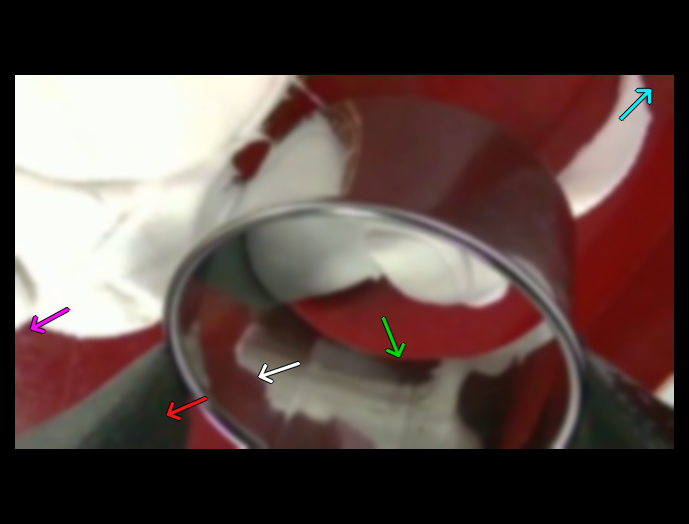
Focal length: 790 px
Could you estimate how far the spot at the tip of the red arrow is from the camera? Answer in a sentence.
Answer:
The spot at the tip of the red arrow lies at roughly 12.3cm from the camera.
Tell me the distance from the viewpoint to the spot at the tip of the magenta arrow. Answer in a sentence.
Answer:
Looking through the camera, the spot at the tip of the magenta arrow is about 16.3cm away.
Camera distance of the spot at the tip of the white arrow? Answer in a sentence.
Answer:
The distance from the camera to the spot at the tip of the white arrow is 14.9cm.
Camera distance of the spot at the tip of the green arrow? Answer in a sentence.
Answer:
In camera coordinates, the spot at the tip of the green arrow has a depth of 16.3cm.
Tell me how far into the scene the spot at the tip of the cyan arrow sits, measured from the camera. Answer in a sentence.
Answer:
The scene depth at the spot at the tip of the cyan arrow is 17.9cm.
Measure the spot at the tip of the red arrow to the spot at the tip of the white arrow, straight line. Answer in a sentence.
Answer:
Taking depth into account, the spot at the tip of the red arrow and the spot at the tip of the white arrow are 2.9cm apart.
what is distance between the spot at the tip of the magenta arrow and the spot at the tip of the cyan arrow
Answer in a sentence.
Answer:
The vector from the spot at the tip of the magenta arrow to the spot at the tip of the cyan arrow has a length of 14.4cm.
